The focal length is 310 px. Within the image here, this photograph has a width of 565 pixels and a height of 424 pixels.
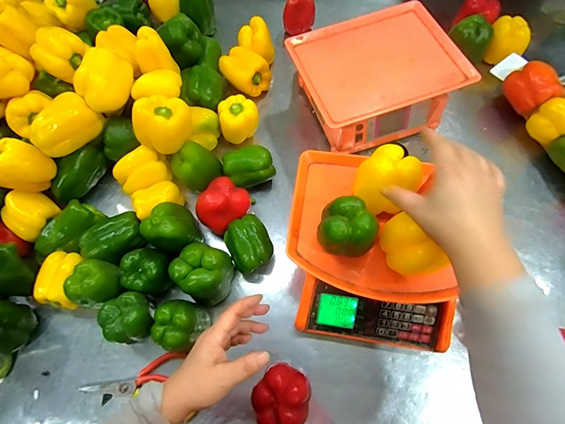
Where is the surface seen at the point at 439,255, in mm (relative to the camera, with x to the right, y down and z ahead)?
(182, 51, 356)

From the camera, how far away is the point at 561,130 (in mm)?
571

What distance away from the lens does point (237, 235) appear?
51.8 cm

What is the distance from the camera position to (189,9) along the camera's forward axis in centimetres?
72.6

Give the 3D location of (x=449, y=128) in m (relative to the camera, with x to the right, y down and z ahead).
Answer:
(0.361, -0.180, 0.662)

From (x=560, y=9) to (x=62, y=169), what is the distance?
1.573 m

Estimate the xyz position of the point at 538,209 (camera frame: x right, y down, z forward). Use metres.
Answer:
(0.484, -0.005, 0.580)

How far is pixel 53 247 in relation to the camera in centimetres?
55.3

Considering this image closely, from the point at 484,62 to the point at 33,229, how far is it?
0.990 metres

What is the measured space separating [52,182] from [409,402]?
72.6cm

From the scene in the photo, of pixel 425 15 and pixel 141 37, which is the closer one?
pixel 141 37

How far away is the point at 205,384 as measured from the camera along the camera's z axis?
13.05 inches

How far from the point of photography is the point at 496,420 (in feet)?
0.872

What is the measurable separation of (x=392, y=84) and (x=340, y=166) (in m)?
0.207

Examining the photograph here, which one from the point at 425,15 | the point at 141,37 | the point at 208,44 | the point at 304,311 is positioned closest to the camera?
the point at 304,311

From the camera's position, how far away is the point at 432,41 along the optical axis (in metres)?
0.593

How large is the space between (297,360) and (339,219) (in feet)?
0.912

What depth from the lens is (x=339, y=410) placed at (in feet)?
1.560

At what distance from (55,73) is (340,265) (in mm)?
645

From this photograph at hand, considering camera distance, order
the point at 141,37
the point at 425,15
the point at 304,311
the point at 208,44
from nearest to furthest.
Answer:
the point at 304,311, the point at 141,37, the point at 425,15, the point at 208,44

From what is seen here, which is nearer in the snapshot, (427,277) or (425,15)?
(427,277)

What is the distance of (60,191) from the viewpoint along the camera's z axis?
59.5 cm

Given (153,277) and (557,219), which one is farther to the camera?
(557,219)
